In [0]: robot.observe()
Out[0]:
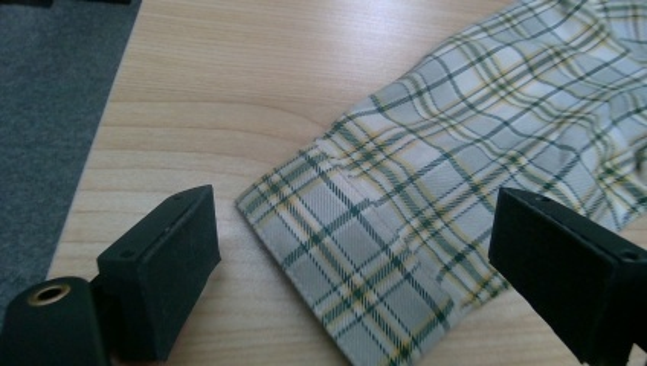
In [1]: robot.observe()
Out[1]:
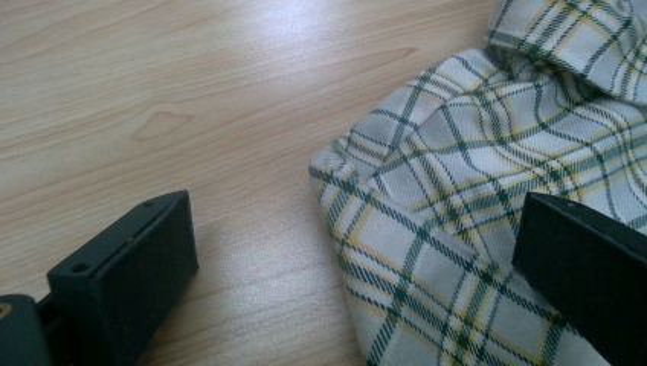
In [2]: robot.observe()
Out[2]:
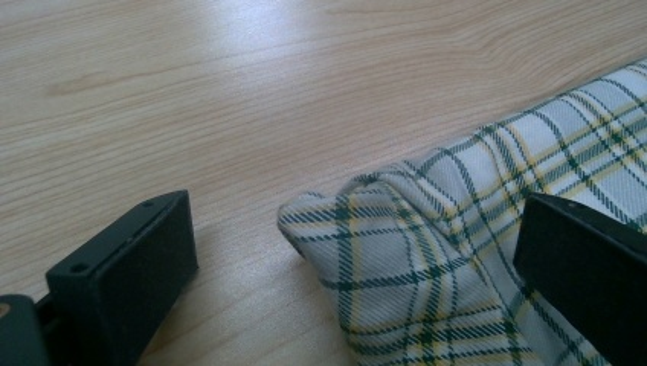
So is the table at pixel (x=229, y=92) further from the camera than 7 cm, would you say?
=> Yes
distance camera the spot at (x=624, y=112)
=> Approx. 11.3 cm
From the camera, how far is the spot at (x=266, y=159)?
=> Approx. 11.3 cm
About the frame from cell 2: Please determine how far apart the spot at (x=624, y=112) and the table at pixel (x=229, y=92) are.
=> Approx. 14.1 cm
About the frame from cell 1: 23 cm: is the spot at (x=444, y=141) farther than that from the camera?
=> No
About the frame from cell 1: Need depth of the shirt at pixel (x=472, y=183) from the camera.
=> Approx. 9.4 cm
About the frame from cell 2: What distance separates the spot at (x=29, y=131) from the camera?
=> Approx. 11.5 cm
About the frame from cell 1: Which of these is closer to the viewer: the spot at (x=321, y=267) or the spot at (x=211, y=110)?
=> The spot at (x=321, y=267)
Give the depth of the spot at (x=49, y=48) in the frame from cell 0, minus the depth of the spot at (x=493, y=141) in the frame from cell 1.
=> 84.5 cm
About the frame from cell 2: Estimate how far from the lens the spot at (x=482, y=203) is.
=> Approx. 9.8 cm
